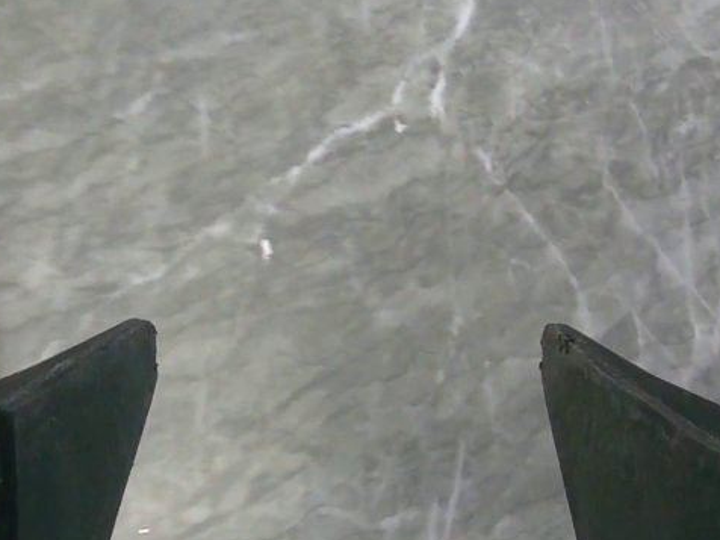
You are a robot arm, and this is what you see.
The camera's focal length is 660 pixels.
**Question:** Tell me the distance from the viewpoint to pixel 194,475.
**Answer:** Somewhere near 227 mm.

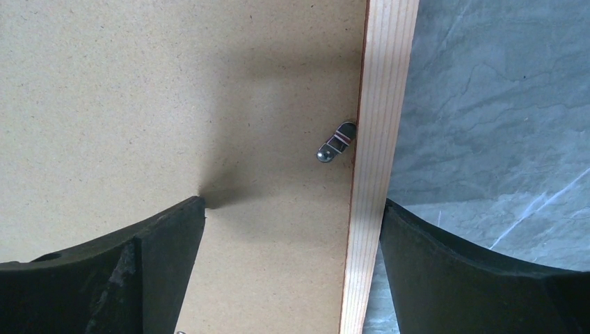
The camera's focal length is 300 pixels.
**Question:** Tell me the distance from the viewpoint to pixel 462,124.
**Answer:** Somewhere near 125 mm.

